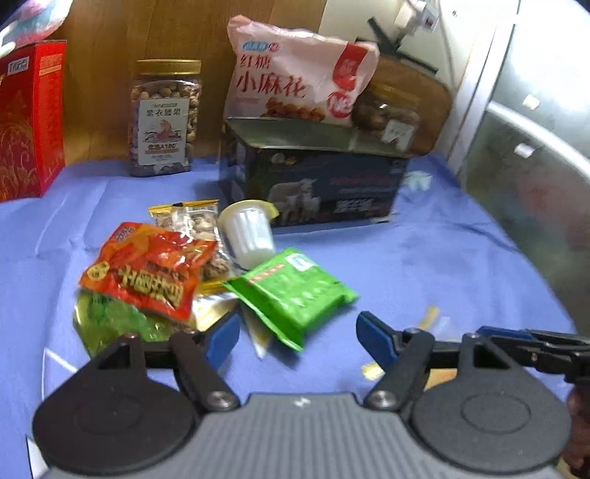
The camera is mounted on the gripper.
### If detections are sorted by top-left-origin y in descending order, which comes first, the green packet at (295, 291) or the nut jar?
The green packet

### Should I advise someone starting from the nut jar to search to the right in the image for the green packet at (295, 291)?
Yes

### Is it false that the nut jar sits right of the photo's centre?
Yes

